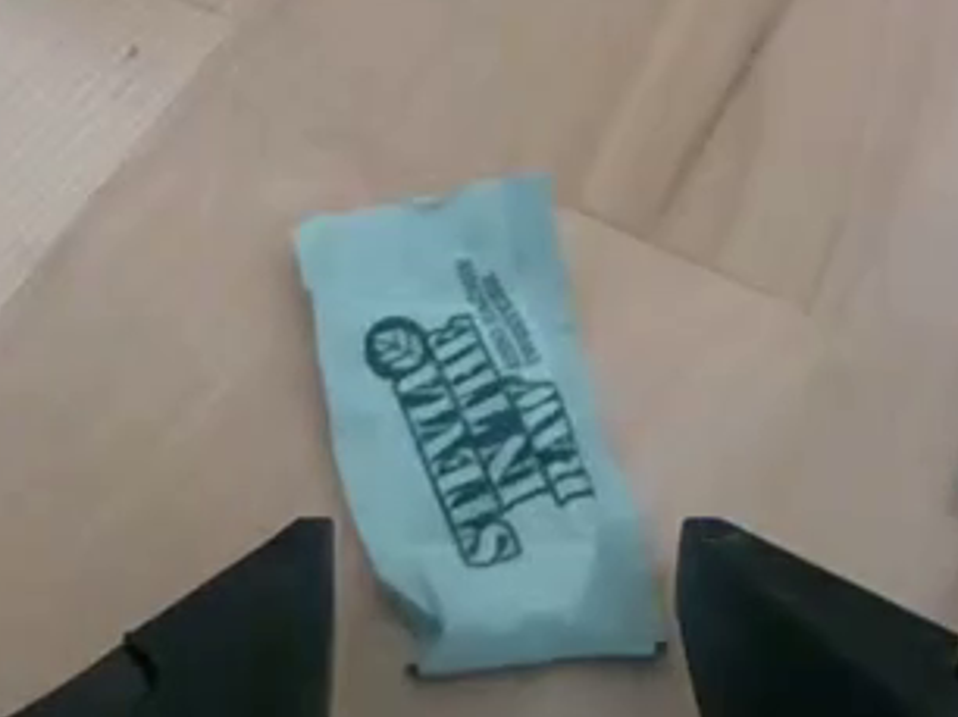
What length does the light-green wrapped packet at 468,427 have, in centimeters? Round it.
around 6 cm
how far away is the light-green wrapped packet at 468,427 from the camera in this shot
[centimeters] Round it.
Its depth is about 12 cm.
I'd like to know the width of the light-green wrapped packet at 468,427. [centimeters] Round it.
Around 3 cm across.
